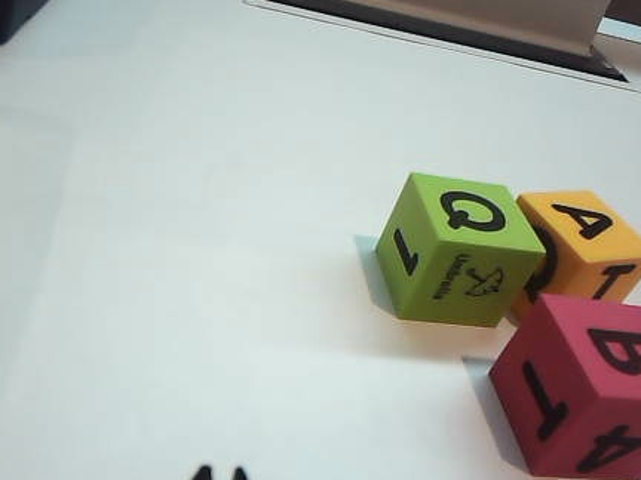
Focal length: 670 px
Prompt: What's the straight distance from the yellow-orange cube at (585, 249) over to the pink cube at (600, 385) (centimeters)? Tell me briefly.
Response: I'd say 8.6 centimetres.

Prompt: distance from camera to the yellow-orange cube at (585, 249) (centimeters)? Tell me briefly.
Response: That's 31.1 centimetres.

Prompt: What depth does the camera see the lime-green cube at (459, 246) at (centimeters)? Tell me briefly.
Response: Approximately 29.0 centimetres.

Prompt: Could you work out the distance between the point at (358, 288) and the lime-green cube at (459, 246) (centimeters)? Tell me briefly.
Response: About 5.7 centimetres.

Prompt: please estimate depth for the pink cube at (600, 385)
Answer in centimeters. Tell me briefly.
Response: It's roughly 24.2 centimetres from the lens.

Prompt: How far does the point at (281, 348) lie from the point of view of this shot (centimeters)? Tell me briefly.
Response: 28.1 centimetres, roughly.

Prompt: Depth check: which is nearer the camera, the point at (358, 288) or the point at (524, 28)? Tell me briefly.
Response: That's the point at (358, 288).

